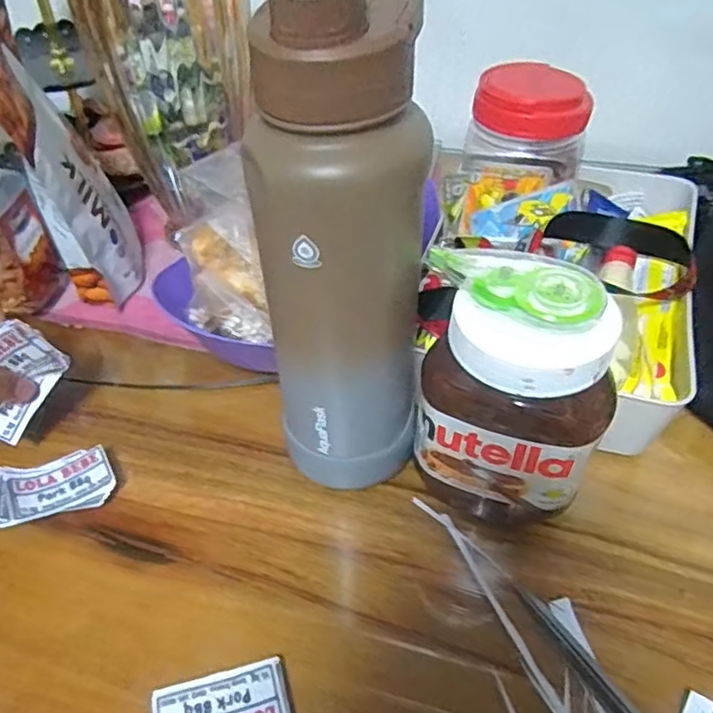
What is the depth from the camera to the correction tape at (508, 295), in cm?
32.4
